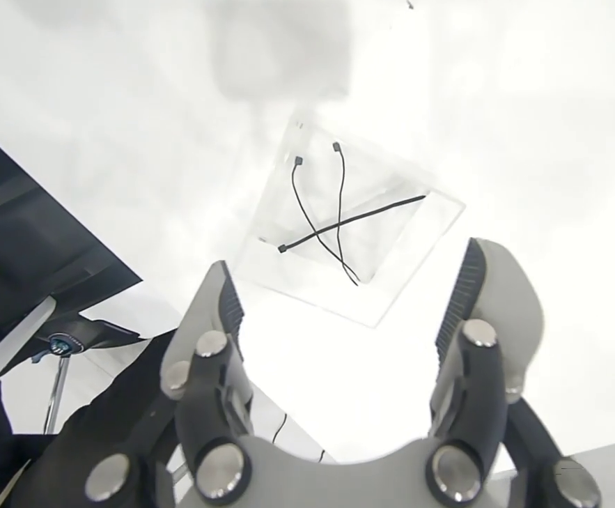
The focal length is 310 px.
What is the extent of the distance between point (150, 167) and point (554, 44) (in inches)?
8.87

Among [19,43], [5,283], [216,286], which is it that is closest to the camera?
[216,286]

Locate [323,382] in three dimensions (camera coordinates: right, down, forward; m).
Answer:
(0.016, 0.117, 0.283)

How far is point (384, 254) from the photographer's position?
20.8 cm

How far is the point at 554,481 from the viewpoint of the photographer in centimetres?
6.0

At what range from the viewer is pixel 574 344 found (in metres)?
0.228

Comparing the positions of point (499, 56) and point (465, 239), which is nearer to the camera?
point (499, 56)

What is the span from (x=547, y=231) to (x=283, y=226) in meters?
0.172

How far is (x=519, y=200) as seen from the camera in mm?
177

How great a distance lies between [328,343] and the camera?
0.257m

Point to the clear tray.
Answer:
(421, 235)

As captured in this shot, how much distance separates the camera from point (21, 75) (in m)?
0.177

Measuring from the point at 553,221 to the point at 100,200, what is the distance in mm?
286

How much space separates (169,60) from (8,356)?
0.487 metres

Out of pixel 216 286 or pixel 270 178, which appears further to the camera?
pixel 270 178

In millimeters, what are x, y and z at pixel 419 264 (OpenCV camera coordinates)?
(79, 7, 209)

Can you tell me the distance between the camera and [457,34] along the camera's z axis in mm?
141

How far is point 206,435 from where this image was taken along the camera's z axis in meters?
0.069
